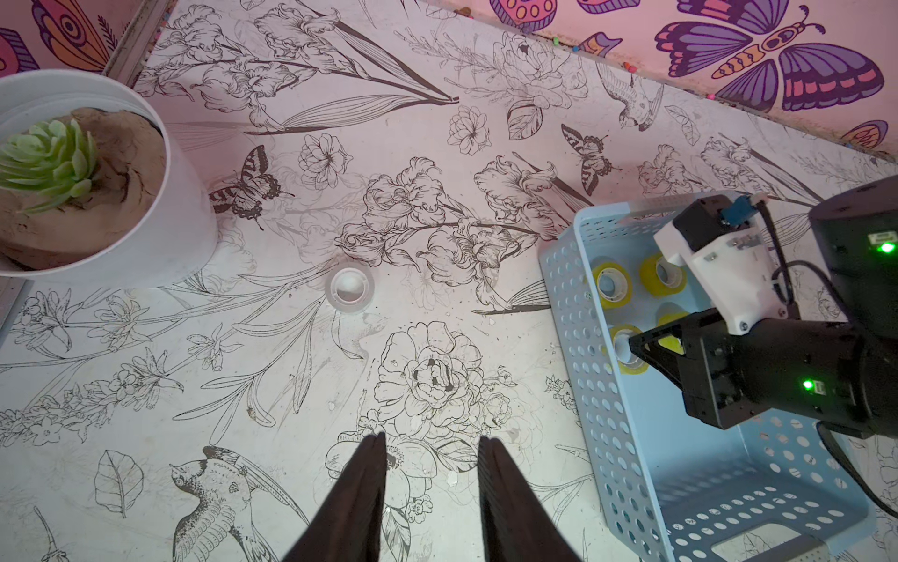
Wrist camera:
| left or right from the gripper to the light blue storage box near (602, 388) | right |
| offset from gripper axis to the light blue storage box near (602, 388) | 14.9 centimeters to the right, 12.2 centimeters down |
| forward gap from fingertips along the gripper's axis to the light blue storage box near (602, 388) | 14.4 centimeters |
